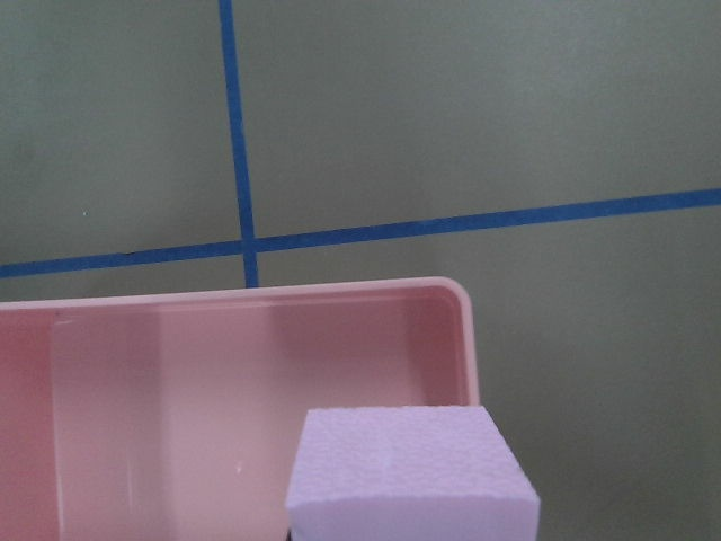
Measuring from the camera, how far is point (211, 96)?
382 mm

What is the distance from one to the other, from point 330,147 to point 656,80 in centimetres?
21.1

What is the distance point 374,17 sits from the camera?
1.179ft

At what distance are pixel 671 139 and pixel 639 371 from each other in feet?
0.474

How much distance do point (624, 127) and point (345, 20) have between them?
0.654 feet

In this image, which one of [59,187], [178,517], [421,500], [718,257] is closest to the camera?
[421,500]

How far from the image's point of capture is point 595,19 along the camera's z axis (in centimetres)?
33.0

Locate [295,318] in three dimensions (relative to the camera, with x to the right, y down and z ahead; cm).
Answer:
(-4.5, 3.4, 35.9)

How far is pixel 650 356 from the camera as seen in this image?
320mm

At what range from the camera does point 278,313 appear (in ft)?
1.186

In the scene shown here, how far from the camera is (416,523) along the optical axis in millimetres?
124

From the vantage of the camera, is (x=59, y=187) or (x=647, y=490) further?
(x=59, y=187)

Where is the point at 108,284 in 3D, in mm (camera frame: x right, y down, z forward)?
(-191, 12, 393)

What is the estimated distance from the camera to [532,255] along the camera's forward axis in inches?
13.14

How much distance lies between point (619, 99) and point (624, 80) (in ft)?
0.041

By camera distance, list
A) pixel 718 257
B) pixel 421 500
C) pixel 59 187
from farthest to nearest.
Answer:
pixel 59 187 → pixel 718 257 → pixel 421 500

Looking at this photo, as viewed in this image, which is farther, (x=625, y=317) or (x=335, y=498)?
(x=625, y=317)

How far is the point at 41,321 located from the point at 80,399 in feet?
0.214

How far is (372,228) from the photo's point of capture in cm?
35.6

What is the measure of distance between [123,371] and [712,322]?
1.301 ft

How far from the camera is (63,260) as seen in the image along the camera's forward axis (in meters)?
0.401

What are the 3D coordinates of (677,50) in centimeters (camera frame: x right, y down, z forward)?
(19.6, -13.5, 31.9)
